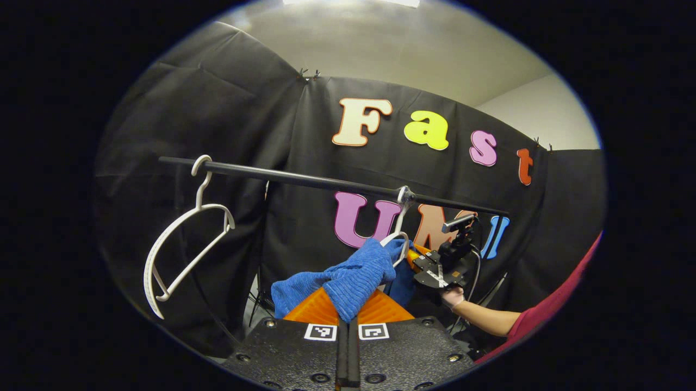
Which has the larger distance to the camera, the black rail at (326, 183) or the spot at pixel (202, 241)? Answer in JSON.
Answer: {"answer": "spot at pixel (202, 241)"}
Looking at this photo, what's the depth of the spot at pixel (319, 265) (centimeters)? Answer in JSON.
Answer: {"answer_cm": 84.9}
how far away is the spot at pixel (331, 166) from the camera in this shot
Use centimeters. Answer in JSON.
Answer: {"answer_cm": 80.8}
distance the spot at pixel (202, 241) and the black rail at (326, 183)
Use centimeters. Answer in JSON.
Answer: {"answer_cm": 59.8}
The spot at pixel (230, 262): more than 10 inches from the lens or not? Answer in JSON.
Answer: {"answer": true}
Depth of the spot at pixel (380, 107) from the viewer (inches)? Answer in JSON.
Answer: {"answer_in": 29.7}
